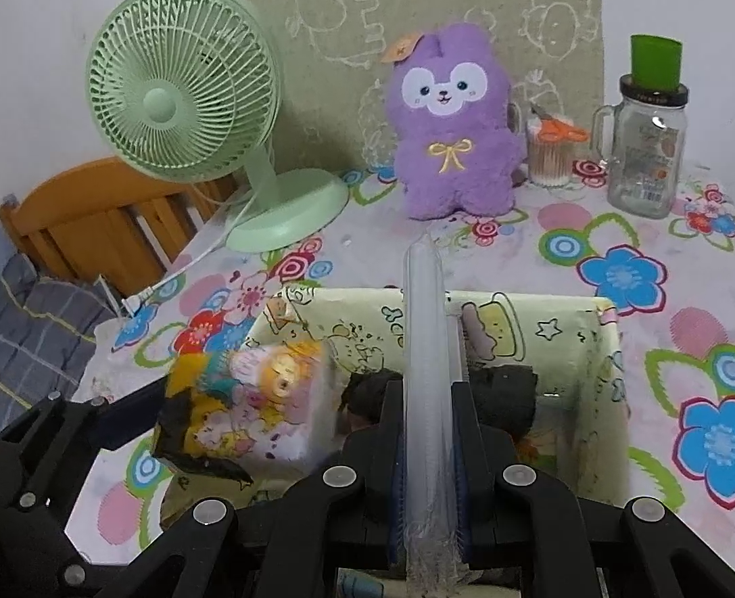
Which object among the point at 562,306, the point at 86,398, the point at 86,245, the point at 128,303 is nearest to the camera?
the point at 562,306

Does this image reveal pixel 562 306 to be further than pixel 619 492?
Yes

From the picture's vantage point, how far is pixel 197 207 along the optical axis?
65.9cm

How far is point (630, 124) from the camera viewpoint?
1.026 ft

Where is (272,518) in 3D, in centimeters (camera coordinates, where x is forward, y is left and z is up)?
(7.5, 2.1, -4.4)

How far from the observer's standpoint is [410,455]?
0.096m

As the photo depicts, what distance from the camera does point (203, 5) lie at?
270 millimetres

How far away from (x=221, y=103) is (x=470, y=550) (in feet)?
1.236

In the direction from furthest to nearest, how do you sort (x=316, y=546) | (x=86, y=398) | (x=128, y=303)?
(x=128, y=303) > (x=86, y=398) > (x=316, y=546)

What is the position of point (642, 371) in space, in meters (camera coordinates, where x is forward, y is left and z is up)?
(0.247, -0.193, -0.053)

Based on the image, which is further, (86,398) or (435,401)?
(86,398)

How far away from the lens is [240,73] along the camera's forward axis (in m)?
0.315

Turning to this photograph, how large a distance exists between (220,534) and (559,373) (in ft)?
0.670

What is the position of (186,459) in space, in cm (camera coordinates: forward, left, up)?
(14.1, 7.1, -6.1)

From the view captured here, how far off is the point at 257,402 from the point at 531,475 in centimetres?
10.0

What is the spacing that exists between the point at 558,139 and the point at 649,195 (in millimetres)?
111

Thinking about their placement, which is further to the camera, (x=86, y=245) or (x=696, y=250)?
(x=86, y=245)

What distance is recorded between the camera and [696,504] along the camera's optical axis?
0.552 feet

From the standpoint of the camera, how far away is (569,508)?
0.214 feet

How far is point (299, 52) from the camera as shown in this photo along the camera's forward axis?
1.567 feet

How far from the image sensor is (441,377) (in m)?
0.106

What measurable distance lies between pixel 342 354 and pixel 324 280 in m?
0.159

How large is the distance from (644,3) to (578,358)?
43.0cm
